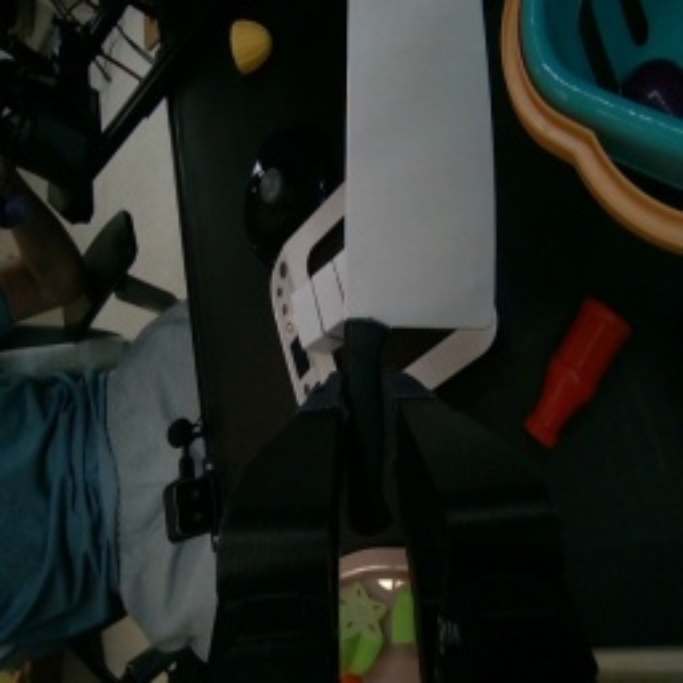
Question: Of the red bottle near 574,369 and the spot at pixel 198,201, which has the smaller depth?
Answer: red bottle near 574,369

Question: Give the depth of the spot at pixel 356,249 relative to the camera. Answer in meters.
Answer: 0.120

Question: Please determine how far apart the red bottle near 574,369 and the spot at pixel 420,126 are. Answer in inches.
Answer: 7.3

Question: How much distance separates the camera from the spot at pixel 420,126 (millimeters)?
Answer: 120

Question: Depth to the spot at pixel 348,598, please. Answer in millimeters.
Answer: 323

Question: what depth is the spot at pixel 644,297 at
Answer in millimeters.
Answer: 252

